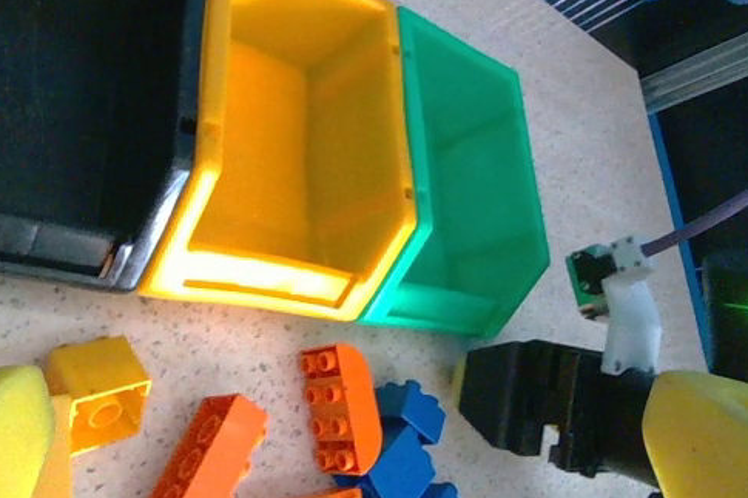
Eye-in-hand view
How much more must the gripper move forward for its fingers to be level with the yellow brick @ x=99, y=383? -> ~10.2 centimeters.
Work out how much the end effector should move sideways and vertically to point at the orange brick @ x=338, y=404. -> Left by 0.4 centimeters / down by 16.7 centimeters.
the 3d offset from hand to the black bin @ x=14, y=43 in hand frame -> Left by 15.7 centimeters / up by 0.2 centimeters / forward by 20.8 centimeters.
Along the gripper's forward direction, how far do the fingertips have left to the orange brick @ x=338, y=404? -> ~15.1 centimeters.
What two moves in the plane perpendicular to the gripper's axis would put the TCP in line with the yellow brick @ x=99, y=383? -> Left by 9.6 centimeters / down by 10.3 centimeters.
